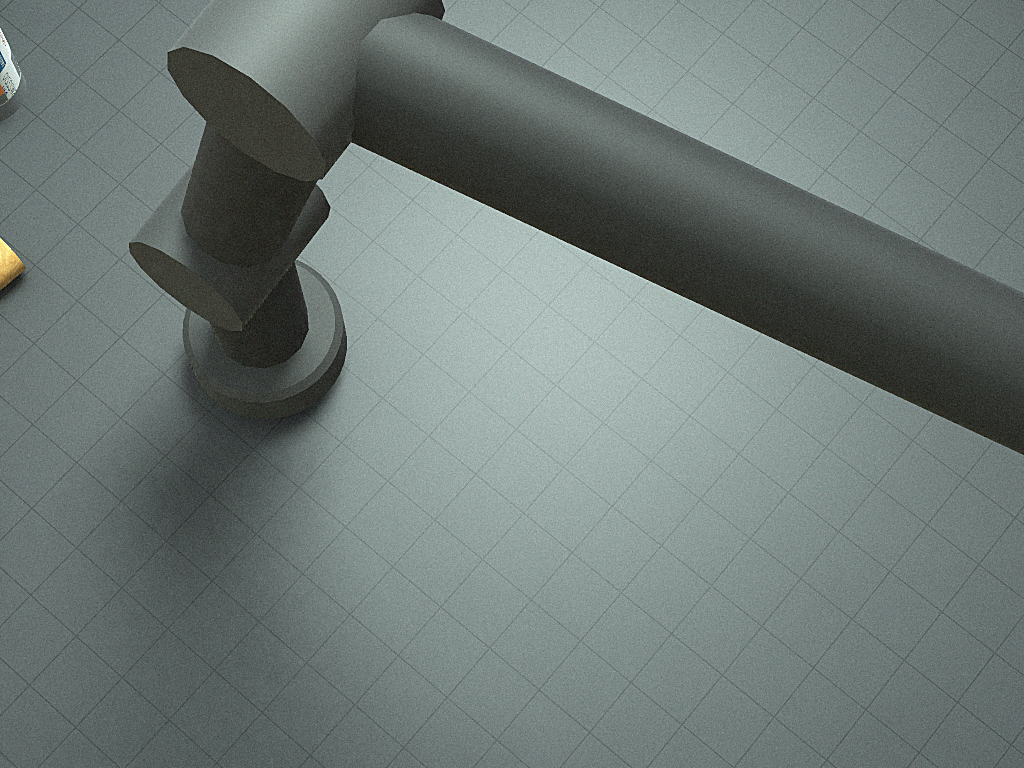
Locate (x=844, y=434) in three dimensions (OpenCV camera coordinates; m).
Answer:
(0.186, 0.028, 0.995)

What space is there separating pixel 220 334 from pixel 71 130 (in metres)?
0.203

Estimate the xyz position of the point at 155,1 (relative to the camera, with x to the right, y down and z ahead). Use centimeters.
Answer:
(-21.8, -23.4, 109.2)

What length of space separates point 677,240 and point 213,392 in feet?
1.421

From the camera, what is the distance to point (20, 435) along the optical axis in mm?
993

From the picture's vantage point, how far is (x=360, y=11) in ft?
1.966

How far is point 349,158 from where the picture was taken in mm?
1054

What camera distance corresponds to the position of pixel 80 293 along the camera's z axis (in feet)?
3.356

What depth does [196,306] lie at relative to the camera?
874mm

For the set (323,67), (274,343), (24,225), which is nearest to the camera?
(323,67)

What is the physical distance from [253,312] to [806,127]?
0.381 meters

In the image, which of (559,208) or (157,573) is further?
(157,573)

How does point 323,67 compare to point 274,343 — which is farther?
point 274,343

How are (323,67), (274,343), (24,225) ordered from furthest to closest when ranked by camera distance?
(24,225) > (274,343) > (323,67)

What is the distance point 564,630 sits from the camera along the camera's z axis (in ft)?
3.133

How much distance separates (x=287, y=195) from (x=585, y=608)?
1.088 feet

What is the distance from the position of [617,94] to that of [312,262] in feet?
0.690

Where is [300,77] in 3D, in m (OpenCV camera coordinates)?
(-0.070, -0.101, 0.589)

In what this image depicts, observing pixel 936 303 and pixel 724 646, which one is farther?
pixel 724 646

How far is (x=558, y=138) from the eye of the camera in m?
0.604

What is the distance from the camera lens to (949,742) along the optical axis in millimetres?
935

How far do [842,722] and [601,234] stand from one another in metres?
0.422

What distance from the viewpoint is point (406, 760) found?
93.0 cm
